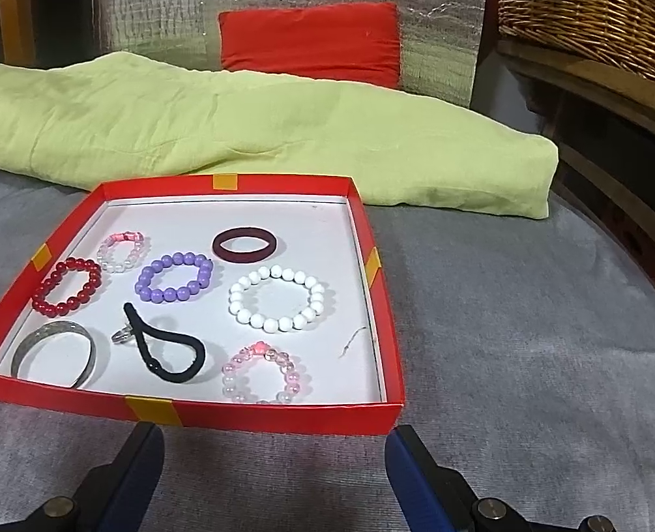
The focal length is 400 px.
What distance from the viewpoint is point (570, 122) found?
0.862 meters

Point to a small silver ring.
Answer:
[123,332]

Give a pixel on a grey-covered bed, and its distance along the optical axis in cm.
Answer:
(494, 384), 24.2 cm

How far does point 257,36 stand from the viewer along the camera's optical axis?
0.807 meters

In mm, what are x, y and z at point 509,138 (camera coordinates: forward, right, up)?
(436, 224, 159)

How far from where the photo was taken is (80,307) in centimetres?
25.0

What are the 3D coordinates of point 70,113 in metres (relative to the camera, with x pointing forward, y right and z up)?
(0.393, -0.302, 0.201)

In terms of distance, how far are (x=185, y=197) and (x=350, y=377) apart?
10.41 inches

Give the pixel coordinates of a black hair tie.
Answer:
(170, 351)

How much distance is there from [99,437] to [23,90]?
0.490 m

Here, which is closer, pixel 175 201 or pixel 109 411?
pixel 109 411

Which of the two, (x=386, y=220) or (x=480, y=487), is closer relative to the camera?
(x=480, y=487)

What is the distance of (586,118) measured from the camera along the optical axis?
81.2cm

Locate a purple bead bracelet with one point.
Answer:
(176, 276)

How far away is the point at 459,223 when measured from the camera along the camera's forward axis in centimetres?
42.5

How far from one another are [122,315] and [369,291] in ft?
0.573

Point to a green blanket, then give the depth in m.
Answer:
(201, 135), 0.416 m

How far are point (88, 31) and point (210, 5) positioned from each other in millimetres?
345

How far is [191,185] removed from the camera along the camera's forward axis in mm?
386

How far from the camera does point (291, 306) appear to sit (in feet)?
0.895

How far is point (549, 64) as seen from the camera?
0.623 meters

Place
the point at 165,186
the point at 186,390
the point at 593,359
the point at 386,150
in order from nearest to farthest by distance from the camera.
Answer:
the point at 186,390, the point at 593,359, the point at 165,186, the point at 386,150

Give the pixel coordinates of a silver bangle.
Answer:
(54, 354)
